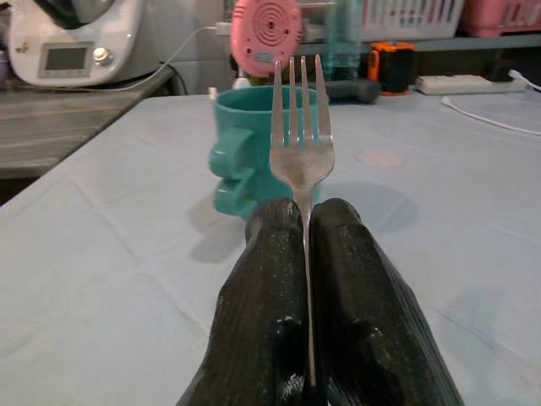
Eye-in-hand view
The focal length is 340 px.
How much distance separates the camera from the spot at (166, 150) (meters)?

roughly 0.411 meters

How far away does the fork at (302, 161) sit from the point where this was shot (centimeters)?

roughly 12.9 centimeters

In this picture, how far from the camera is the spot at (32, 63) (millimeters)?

roughly 743 millimeters

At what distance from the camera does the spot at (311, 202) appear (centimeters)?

roughly 11.6 centimeters

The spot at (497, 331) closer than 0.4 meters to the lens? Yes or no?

yes

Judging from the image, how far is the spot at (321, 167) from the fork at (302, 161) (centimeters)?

roughly 0.8 centimeters

